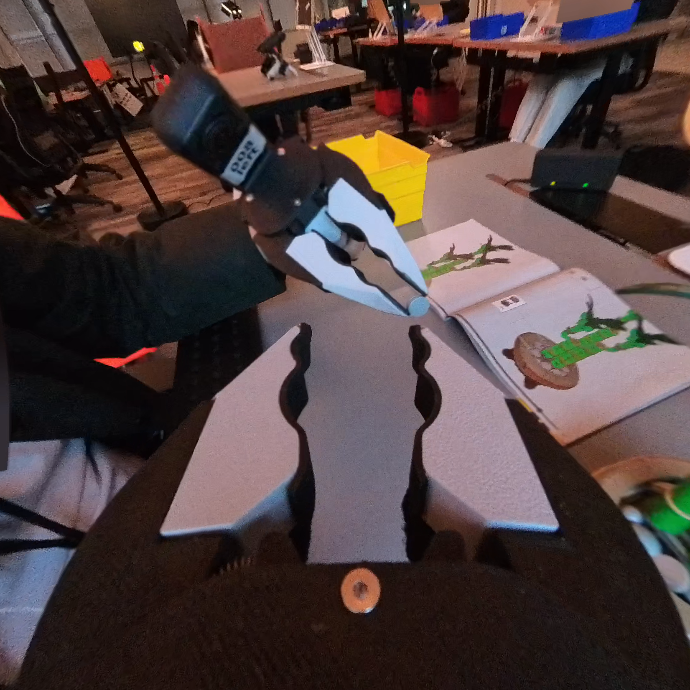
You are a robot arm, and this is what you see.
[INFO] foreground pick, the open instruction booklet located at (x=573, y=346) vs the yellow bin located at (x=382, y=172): the open instruction booklet
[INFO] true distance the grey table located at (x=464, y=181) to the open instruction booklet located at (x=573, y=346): 48.8 centimetres
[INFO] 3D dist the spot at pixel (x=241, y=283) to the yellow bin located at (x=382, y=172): 28.3 centimetres
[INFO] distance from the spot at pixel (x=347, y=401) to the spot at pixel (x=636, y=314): 32.4 centimetres
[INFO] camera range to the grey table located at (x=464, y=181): 68.5 centimetres
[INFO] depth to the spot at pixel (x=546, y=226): 50.8 centimetres
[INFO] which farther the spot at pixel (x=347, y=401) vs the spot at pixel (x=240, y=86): the spot at pixel (x=240, y=86)
